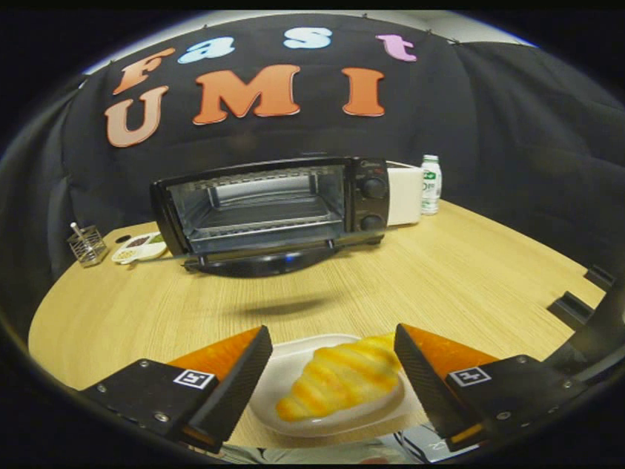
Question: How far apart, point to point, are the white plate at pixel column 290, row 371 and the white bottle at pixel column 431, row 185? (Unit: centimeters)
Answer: 57.9 centimeters.

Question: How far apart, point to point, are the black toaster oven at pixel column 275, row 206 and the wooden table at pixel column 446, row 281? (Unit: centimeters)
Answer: 38.4 centimeters.

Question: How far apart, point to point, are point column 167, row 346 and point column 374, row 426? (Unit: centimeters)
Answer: 25.3 centimeters.

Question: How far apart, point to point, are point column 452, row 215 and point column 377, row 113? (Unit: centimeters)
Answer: 56.6 centimeters.

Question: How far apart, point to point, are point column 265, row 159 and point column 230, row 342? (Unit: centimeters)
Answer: 87.8 centimeters.

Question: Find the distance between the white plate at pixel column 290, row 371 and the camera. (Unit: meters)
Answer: 0.205 meters.

